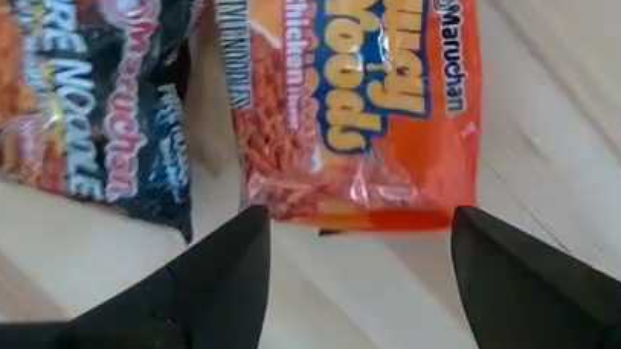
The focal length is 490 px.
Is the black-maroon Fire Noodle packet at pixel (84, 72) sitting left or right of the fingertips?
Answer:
left
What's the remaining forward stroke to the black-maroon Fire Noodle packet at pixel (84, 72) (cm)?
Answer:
11.2 cm
